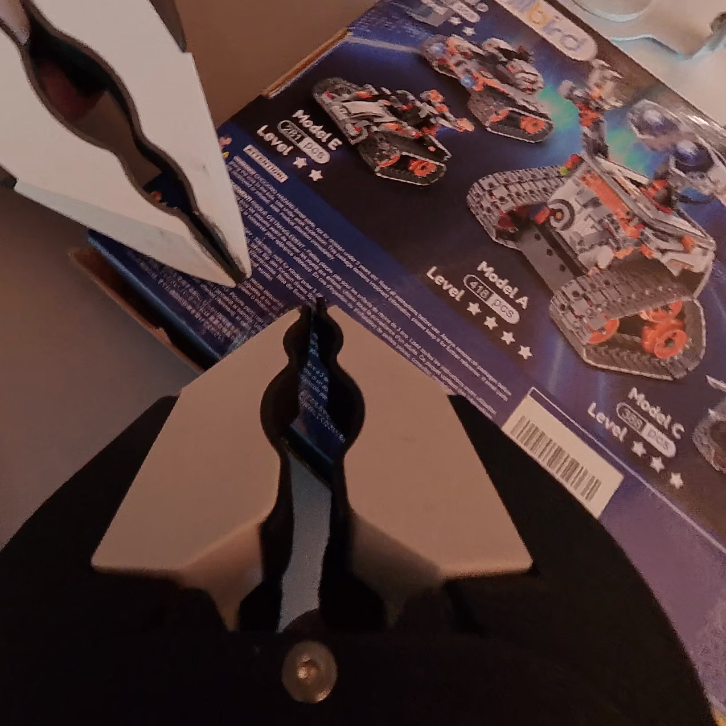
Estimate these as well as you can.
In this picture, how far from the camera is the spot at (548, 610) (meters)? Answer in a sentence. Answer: The distance from the camera to the spot at (548, 610) is 0.063 m.
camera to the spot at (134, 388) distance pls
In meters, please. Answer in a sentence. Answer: The range from the camera to the spot at (134, 388) is 0.188 m.
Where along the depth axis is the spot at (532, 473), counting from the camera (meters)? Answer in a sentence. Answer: The spot at (532, 473) appears at a camera distance of 0.082 m.
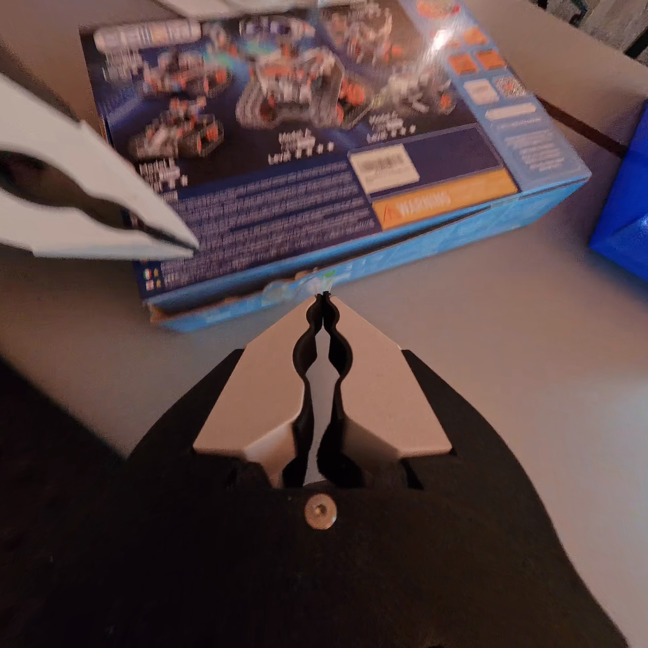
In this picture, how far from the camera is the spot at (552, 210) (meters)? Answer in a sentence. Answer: The distance from the camera to the spot at (552, 210) is 0.267 m.
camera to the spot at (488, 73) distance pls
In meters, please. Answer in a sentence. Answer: The range from the camera to the spot at (488, 73) is 0.218 m.
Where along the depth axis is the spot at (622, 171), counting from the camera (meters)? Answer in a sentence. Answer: The spot at (622, 171) appears at a camera distance of 0.279 m.
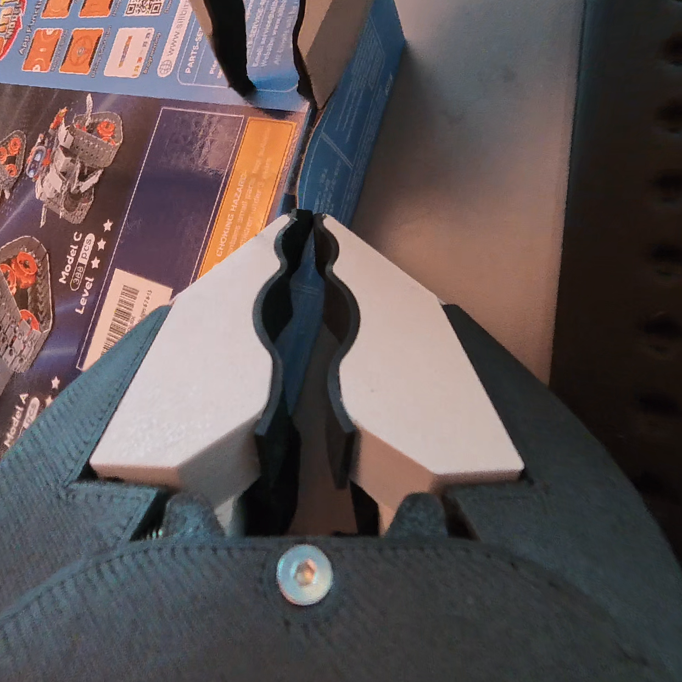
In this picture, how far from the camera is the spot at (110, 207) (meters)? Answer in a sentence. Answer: The distance from the camera to the spot at (110, 207) is 0.160 m.
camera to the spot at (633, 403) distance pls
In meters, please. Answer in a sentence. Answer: The range from the camera to the spot at (633, 403) is 0.138 m.
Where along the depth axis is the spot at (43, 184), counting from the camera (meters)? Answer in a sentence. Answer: The spot at (43, 184) appears at a camera distance of 0.174 m.
